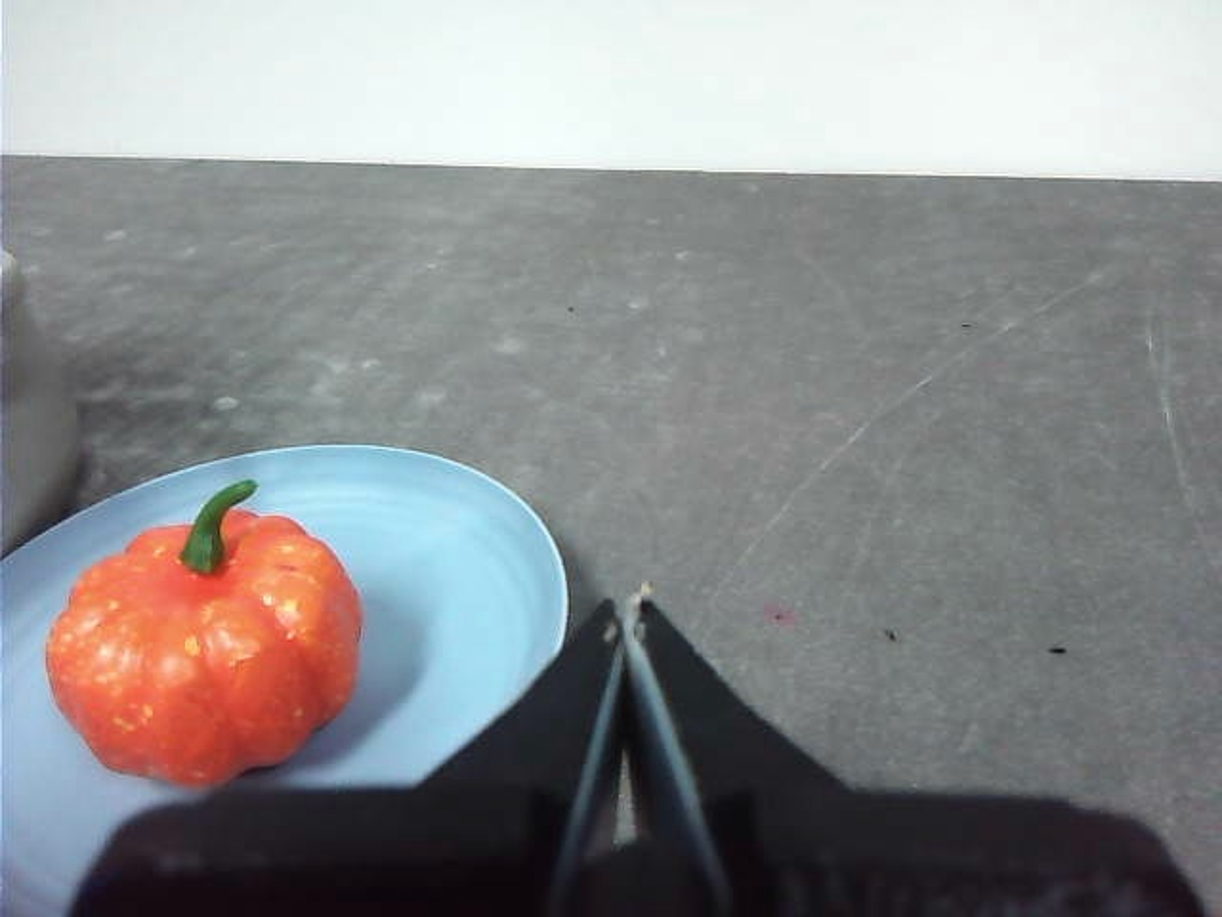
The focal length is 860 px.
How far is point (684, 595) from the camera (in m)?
0.310
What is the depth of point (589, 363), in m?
0.455
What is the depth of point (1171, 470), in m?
0.359
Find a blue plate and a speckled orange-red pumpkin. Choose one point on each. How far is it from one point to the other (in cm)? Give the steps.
Blue plate: pixel (451, 562), depth ≈ 32.0 cm
Speckled orange-red pumpkin: pixel (193, 677), depth ≈ 21.8 cm
Difference in the image plane ≈ 4.7 cm
Depth difference = 32.0 - 21.8 = 10.2 cm
Total distance = sqrt(difference in the image plane^2 + depth difference^2) = sqrt(4.7^2 + 10.2^2) = 11.2 cm
